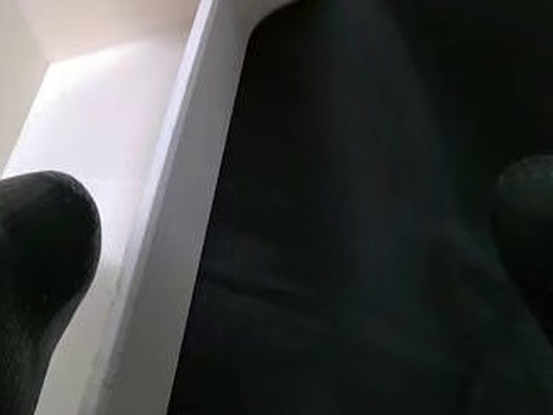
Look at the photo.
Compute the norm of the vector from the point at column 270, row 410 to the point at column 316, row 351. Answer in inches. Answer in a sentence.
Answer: The distance of the point at column 270, row 410 from the point at column 316, row 351 is about 0.5 inches.
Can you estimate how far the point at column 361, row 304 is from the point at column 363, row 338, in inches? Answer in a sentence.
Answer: The point at column 361, row 304 lies at a distance from the point at column 363, row 338 of about 0.3 inches.
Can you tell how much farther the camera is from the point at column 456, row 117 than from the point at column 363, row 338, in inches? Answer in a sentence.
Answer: Measured from the camera, the point at column 456, row 117 sits behind the point at column 363, row 338 by 1.0 inches.
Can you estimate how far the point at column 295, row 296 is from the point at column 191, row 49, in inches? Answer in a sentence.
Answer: Going straight from the point at column 191, row 49 to the point at column 295, row 296 covers 2.1 inches.
